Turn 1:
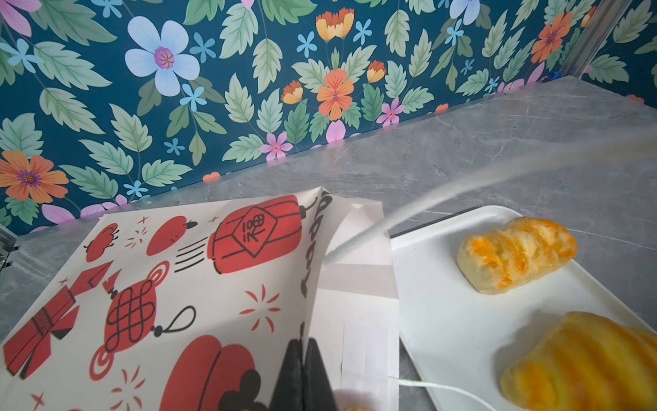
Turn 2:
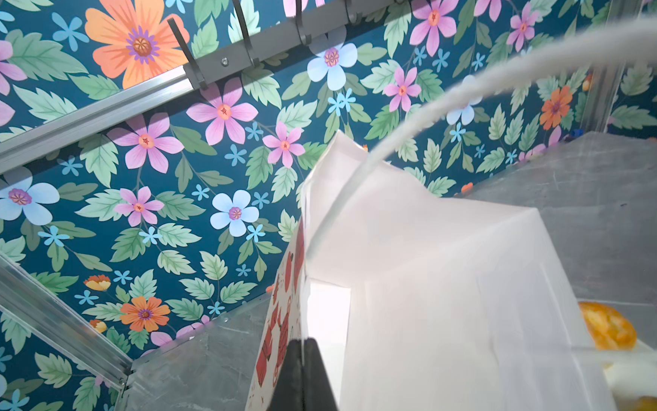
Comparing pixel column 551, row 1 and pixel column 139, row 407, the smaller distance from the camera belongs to pixel column 139, row 407.
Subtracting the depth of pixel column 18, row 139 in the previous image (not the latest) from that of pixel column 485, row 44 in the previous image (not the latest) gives 0.226 meters.
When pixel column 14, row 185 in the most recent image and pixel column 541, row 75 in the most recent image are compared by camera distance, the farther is pixel column 541, row 75 in the most recent image.
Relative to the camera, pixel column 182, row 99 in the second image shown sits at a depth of 0.355 meters.
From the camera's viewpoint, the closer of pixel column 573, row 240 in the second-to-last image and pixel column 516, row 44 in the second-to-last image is pixel column 573, row 240 in the second-to-last image.
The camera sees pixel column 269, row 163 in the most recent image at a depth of 0.442 meters.
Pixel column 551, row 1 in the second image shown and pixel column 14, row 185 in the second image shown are 0.942 meters apart.
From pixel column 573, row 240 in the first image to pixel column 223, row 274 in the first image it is 0.349 meters.
